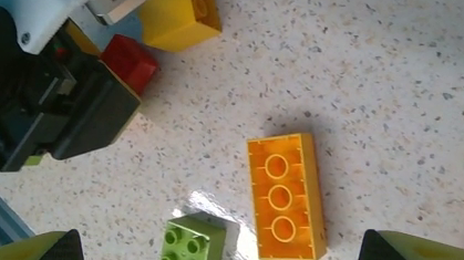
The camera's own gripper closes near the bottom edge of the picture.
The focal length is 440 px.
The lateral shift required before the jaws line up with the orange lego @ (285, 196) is three centimetres right.
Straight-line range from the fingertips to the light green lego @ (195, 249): seventeen centimetres.
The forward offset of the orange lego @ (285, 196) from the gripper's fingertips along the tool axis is eleven centimetres.
